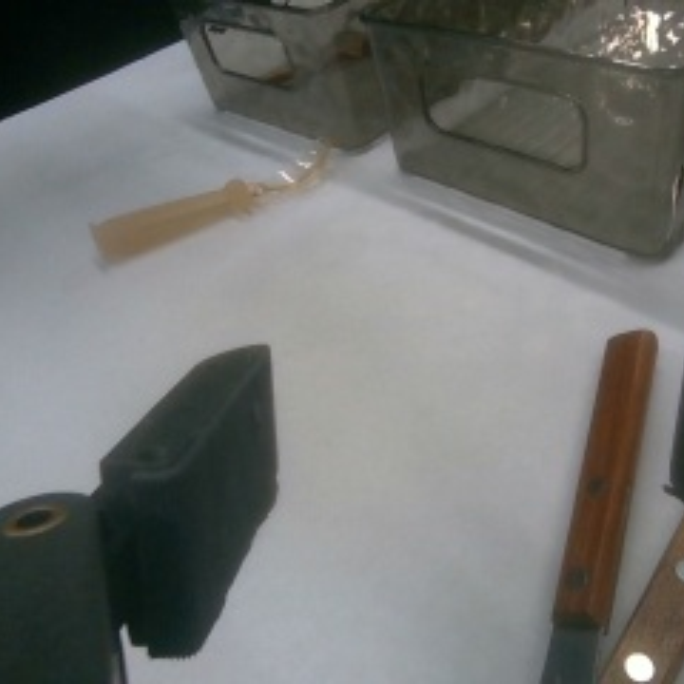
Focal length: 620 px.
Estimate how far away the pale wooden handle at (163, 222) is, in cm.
30.4
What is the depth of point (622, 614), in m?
0.155
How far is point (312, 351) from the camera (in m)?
0.240
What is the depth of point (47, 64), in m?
0.608
